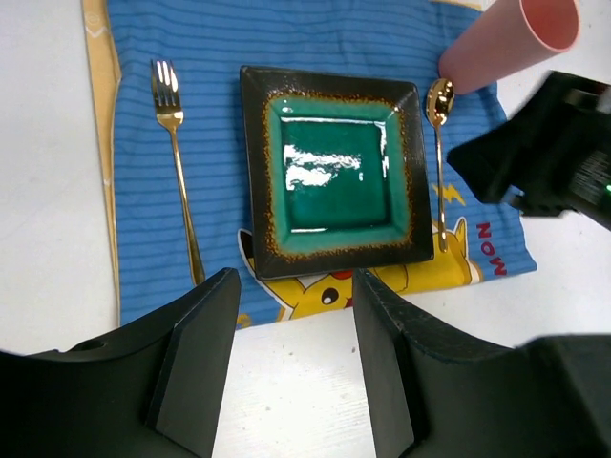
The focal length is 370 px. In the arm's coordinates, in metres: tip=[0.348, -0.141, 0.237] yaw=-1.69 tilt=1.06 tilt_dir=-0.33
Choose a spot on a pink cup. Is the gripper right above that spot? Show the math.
Pink cup: at (506, 43)
Where the gripper would land: (222, 281)
Gap right in the image ≈ 0.263 m
Gap up in the image ≈ 0.238 m
Image right, in the arm's axes = (cos(yaw), sin(yaw)) = (cos(-1.69), sin(-1.69)) = (-0.119, -0.993)
Image up, in the arm's axes = (-sin(yaw), cos(yaw)) = (0.993, -0.119)
Move = gap right × image right + gap up × image up = 0.263 × (-0.119, -0.993) + 0.238 × (0.993, -0.119) = (0.205, -0.289) m
New position = tip + move = (0.348, -0.141) + (0.205, -0.289) = (0.553, -0.430) m
Distance to move = √(0.205² + (-0.289)²) = 0.354 m
Lined up (within 0.02 m)? 0.354 ≥ 0.02, so no
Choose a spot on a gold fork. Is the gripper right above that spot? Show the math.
Gold fork: at (177, 162)
Where the gripper would land: (222, 281)
Gap right in the image ≈ -0.045 m
Gap up in the image ≈ 0.109 m
Image right, in the arm's axes = (cos(yaw), sin(yaw)) = (cos(-1.69), sin(-1.69)) = (-0.119, -0.993)
Image up, in the arm's axes = (-sin(yaw), cos(yaw)) = (0.993, -0.119)
Move = gap right × image right + gap up × image up = -0.045 × (-0.119, -0.993) + 0.109 × (0.993, -0.119) = (0.114, 0.032) m
New position = tip + move = (0.348, -0.141) + (0.114, 0.032) = (0.462, -0.109) m
Distance to move = √(0.114² + 0.032²) = 0.118 m
Lined up (within 0.02 m)? 0.118 ≥ 0.02, so no
